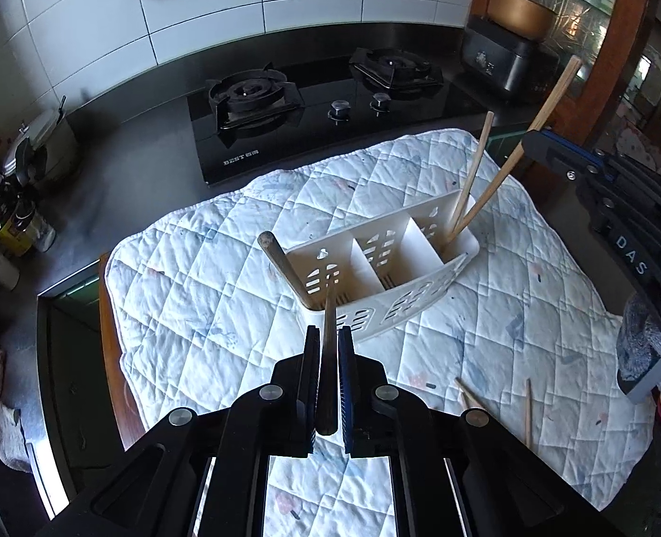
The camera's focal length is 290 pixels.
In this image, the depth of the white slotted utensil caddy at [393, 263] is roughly 32.8 centimetres.
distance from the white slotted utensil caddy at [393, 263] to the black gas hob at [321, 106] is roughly 47.9 centimetres
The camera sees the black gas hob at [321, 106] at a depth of 61.3 centimetres.
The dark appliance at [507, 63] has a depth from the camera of 58.9 centimetres.
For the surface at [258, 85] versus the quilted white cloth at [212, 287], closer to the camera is the quilted white cloth at [212, 287].
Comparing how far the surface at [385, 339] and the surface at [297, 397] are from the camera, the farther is the surface at [385, 339].
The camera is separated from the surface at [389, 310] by 27.2 centimetres.
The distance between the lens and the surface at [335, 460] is 27.2 centimetres.
